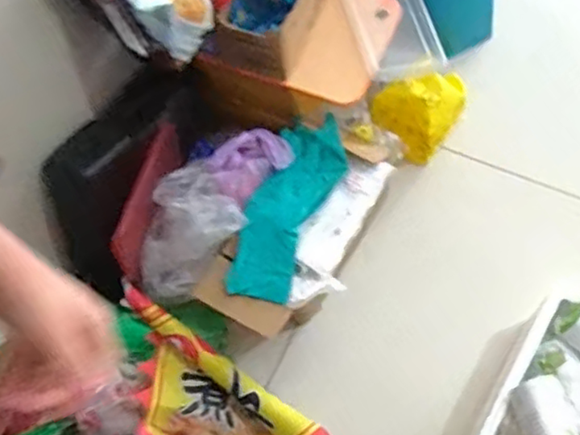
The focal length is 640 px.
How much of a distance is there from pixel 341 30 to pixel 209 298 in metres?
0.551

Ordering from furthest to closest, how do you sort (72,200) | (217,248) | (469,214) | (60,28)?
(469,214) > (217,248) > (72,200) > (60,28)

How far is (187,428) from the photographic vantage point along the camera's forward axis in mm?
1132

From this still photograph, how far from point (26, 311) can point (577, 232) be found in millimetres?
1189

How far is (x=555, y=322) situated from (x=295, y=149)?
0.537m

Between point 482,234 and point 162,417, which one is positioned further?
point 482,234

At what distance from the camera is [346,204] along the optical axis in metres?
1.127

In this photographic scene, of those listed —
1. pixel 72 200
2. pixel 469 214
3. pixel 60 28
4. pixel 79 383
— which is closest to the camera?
pixel 79 383

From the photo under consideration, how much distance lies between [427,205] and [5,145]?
0.852 metres

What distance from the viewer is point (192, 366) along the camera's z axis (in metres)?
1.143

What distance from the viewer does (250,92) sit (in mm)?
1171

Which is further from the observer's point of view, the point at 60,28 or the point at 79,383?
the point at 60,28

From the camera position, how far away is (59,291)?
0.425 m

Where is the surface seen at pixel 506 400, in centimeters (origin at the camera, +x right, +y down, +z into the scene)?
(34.0, 28.7, 97.9)

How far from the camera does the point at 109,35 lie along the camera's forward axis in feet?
3.159

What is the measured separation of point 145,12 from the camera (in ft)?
3.107

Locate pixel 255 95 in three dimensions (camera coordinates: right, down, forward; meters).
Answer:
(-0.061, -0.223, 1.178)

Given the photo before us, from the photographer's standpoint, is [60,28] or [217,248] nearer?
[60,28]

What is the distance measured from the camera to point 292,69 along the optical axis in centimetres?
114.5

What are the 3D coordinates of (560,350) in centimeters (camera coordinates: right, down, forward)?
(43.4, 21.3, 99.8)

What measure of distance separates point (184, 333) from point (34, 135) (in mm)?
424

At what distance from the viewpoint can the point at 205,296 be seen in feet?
3.686

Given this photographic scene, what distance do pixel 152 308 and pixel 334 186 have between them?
15.22 inches
